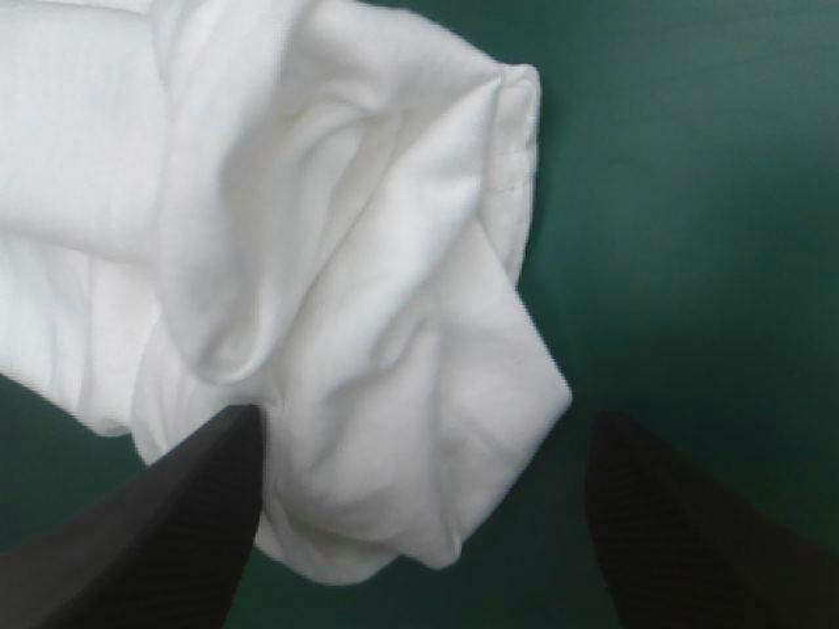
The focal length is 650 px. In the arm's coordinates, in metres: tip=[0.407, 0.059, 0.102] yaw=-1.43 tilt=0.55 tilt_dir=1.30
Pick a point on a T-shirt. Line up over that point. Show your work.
T-shirt: pixel (329, 262)
Spot straight below the gripper: (444, 440)
Gap right in the image ≈ -0.020 m
Gap up in the image ≈ 0.035 m
Image right, in the arm's axes = (cos(yaw), sin(yaw)) = (cos(-1.43), sin(-1.43)) = (0.140, -0.990)
Image up, in the arm's axes = (-sin(yaw), cos(yaw)) = (0.990, 0.140)
Move = gap right * image right + gap up * image up = -0.020 * (0.140, -0.990) + 0.035 * (0.990, 0.140) = (0.032, 0.025) m
Target = tip + move = (0.407, 0.059) + (0.032, 0.025) = (0.439, 0.084) m
Length of the move = sqrt(0.032^2 + 0.025^2) = 0.041 m
Lined up already (within 0.02 m)? 0.041 >= 0.02, so no
